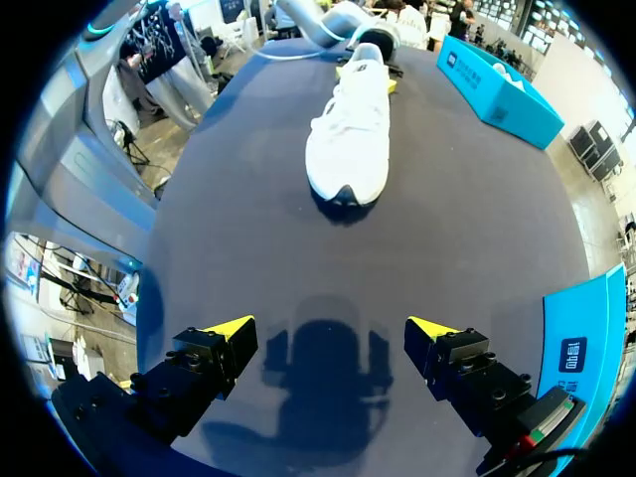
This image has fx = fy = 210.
estimated depth of the spot at pixel x=305, y=79 - 0.37 m.
camera range to the white sneaker seen at x=349, y=134 - 0.21 m.
the spot at pixel x=175, y=152 depth - 1.34 m.
distance camera to the spot at pixel x=332, y=416 - 0.17 m.
larger camera distance the spot at pixel x=341, y=297 or the spot at pixel x=230, y=89 - The spot at pixel x=230, y=89.
straight-line distance the spot at pixel x=339, y=166 to the white sneaker seen at x=349, y=134 - 0.04 m.
lens-to-spot at pixel x=349, y=273 distance - 0.22 m.
